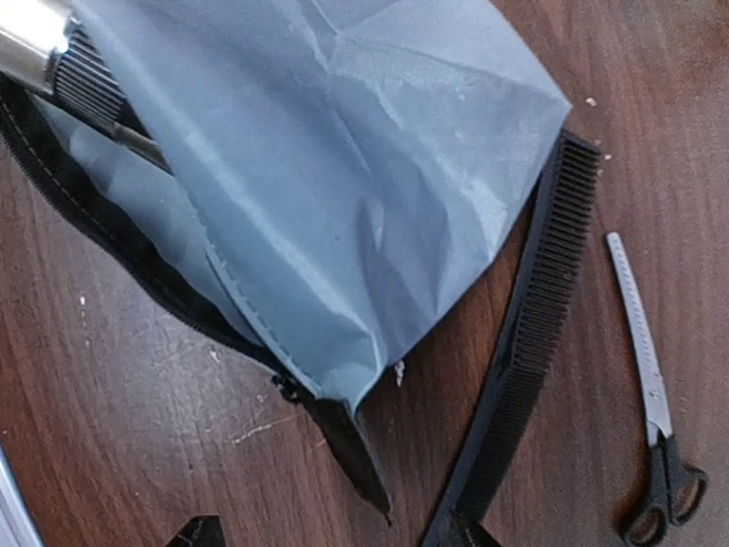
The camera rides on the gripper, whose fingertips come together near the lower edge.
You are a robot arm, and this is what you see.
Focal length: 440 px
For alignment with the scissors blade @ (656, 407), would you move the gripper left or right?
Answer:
right
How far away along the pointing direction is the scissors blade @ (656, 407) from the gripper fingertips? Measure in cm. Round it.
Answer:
5 centimeters
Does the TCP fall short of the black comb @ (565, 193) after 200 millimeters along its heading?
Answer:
nope
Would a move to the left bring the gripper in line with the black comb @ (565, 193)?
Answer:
nope
